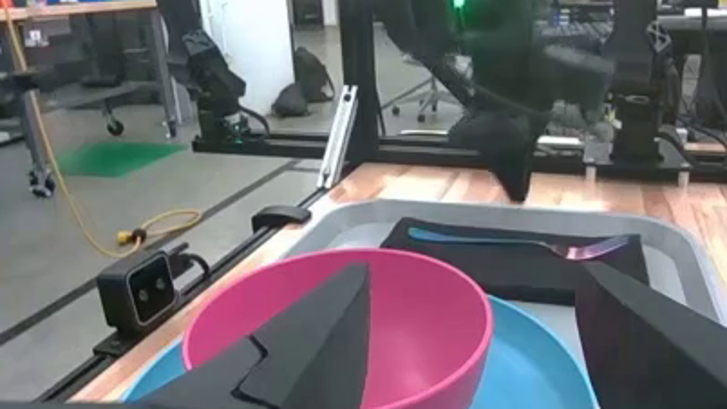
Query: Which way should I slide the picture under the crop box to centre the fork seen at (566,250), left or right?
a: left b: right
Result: a
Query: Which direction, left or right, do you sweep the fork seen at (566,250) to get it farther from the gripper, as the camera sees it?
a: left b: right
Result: b
